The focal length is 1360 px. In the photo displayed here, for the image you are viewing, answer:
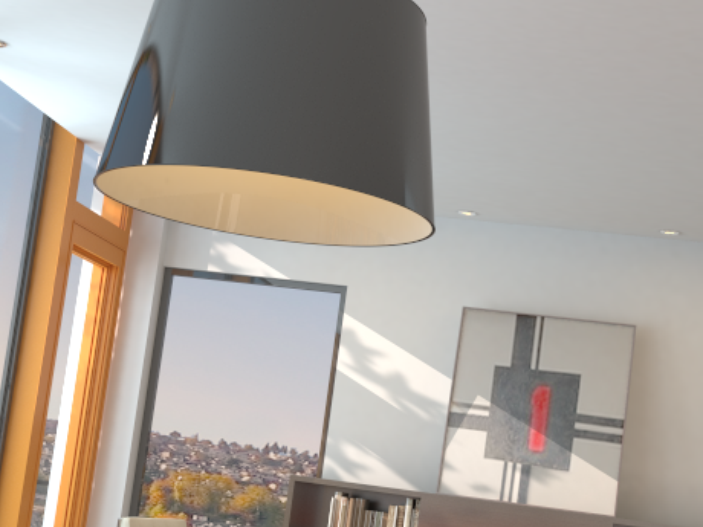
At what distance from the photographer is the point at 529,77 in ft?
21.0

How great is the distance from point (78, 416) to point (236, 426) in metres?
1.14

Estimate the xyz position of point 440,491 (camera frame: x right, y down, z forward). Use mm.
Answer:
(609, 1551, 9155)

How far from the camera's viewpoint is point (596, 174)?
8.05 m

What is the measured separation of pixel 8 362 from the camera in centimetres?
859

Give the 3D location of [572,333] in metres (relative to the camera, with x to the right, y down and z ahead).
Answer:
(1.53, 0.49, 9.42)

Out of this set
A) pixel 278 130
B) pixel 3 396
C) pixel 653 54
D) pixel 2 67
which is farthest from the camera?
pixel 3 396

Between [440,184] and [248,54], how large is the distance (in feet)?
22.4

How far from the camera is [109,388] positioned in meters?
9.91

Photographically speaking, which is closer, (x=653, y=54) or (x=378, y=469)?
(x=653, y=54)

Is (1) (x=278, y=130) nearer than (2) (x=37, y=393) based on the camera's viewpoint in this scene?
Yes

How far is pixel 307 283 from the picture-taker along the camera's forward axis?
9986 mm

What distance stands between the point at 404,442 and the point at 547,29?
14.8 ft

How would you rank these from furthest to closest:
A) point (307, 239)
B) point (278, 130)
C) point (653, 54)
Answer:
point (653, 54)
point (307, 239)
point (278, 130)

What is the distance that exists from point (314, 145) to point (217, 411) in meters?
8.11

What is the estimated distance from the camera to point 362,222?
247 cm

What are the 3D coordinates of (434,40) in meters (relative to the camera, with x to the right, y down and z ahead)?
(0.37, -0.98, 6.07)

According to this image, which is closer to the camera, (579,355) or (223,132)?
(223,132)

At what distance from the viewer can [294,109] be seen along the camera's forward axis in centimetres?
201

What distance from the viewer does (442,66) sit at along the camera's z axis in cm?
642

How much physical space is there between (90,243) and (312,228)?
7.00 meters

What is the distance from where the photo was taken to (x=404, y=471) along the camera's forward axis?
958cm

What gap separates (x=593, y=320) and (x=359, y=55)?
304 inches
